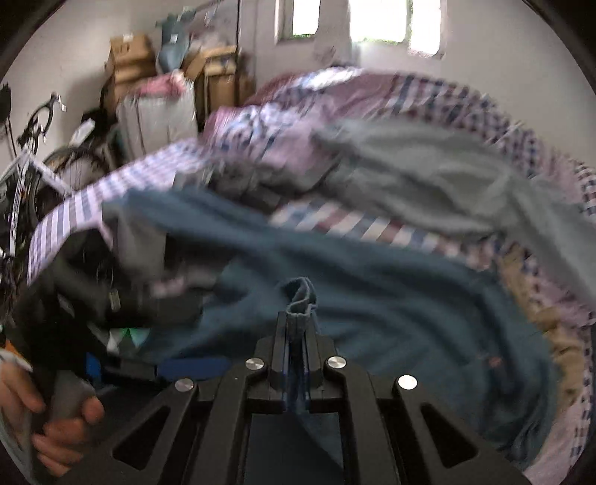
> Depth to the surface at (171, 118), please.
About 37.0 inches.
> Estimate, in the real 3D scene, the distance from the surface at (171, 118) to the surface at (413, 265).
About 51.5 inches.
> Range to the surface at (413, 265)?
About 11.3 inches.
> How far is the surface at (234, 269) from where the picture was taken?
About 11.1 inches.
> Say whether the surface at (284, 278) is located less than 6 inches from the camera that shot this. Reply YES or NO.
NO.
